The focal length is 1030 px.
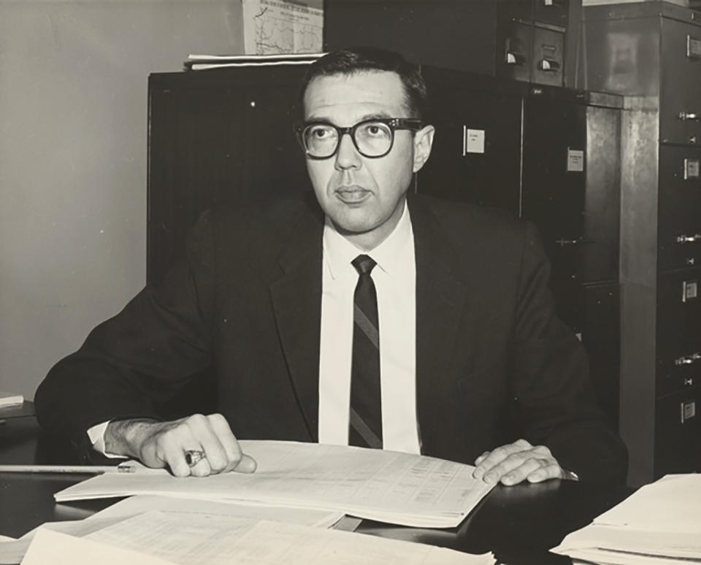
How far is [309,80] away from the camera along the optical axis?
76.1 inches

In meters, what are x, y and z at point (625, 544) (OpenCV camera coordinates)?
(0.28, 0.27, 1.05)

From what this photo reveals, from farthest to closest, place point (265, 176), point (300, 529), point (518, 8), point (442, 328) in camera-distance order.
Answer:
point (518, 8) > point (265, 176) > point (442, 328) > point (300, 529)

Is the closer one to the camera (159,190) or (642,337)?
(159,190)

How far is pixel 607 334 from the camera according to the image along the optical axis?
3.68 meters

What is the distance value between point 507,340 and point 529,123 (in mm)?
1309

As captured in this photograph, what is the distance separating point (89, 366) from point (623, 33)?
276 cm

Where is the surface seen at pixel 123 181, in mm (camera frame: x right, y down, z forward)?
(-582, -260, 2645)

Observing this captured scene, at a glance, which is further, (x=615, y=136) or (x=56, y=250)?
(x=615, y=136)

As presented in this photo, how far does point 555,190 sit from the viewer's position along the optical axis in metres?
3.26

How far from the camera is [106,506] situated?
1215 mm

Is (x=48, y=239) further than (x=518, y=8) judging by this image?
No

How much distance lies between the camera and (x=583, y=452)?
5.31 ft

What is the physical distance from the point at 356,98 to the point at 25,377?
1.10 metres

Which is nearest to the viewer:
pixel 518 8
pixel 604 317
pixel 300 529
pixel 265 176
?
pixel 300 529

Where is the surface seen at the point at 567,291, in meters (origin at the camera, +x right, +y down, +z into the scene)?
(0.70, 0.03, 3.32)

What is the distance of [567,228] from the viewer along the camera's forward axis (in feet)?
11.0

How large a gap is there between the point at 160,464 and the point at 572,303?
7.17 ft

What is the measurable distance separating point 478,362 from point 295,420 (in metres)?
0.36

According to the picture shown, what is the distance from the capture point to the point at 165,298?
1.97 meters

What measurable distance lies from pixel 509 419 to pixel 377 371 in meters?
0.28

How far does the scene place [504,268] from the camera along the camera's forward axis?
197 centimetres

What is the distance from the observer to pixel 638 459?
384 cm
